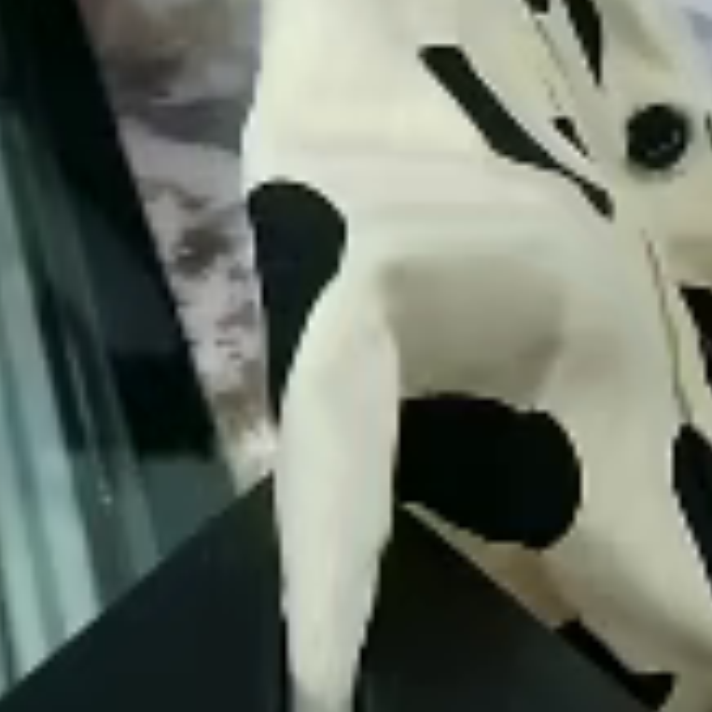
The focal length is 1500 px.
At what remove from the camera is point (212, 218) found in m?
0.715

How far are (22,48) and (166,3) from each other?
98 mm

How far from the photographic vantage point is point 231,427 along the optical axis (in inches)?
24.21

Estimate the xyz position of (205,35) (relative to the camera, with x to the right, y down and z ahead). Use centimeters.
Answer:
(-8.5, -18.0, 83.8)

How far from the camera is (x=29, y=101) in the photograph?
0.860 m

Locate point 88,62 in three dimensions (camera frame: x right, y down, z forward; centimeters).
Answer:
(-15.7, -17.2, 87.0)

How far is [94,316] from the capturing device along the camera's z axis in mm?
700

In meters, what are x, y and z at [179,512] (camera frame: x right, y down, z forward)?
(-0.071, 0.063, 0.597)

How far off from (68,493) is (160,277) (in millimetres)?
124

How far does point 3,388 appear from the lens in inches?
27.02

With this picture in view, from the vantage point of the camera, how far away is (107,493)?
619 mm

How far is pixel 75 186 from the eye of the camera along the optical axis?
30.78 inches

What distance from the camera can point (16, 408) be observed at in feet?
2.211

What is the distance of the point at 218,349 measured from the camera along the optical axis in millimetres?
650
